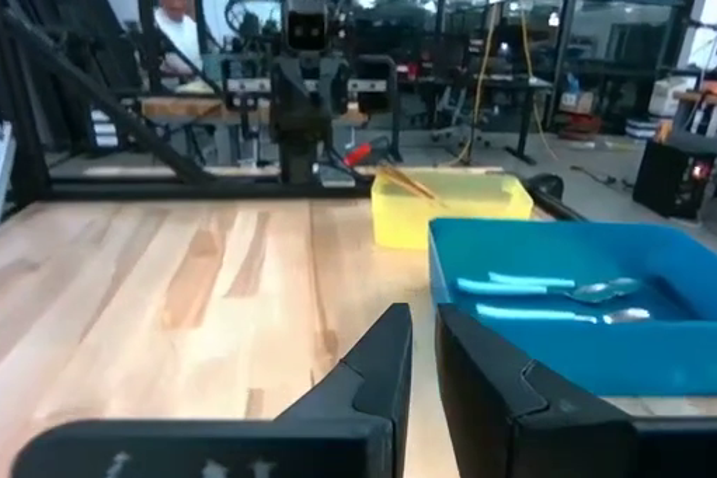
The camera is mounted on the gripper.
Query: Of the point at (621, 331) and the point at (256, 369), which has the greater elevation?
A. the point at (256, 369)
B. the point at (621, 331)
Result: B
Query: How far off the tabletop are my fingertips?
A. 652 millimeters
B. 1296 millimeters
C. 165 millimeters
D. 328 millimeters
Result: C
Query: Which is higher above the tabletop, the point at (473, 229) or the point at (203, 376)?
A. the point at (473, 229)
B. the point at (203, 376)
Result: A
